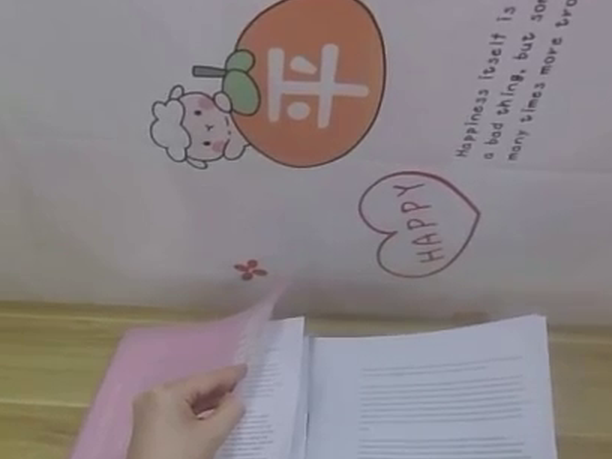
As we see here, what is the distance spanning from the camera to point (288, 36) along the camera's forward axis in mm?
587

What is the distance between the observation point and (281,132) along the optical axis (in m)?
0.641

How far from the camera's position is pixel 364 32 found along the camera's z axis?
1.916ft

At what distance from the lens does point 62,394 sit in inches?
26.66

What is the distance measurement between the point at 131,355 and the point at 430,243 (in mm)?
321

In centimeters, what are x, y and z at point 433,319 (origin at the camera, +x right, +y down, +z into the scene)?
(14.0, 11.3, 81.3)

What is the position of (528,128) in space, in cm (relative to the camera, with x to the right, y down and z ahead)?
(18.0, -8.8, 63.9)

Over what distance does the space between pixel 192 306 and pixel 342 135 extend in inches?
11.15

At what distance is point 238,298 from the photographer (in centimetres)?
77.6

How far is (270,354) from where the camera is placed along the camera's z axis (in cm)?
66.3

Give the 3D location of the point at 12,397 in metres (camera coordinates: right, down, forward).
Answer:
(-0.293, 0.183, 0.667)

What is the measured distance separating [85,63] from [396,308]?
1.391 feet

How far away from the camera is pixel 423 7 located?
1.878ft

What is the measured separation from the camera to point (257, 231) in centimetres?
71.4

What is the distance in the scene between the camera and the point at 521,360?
0.613 meters
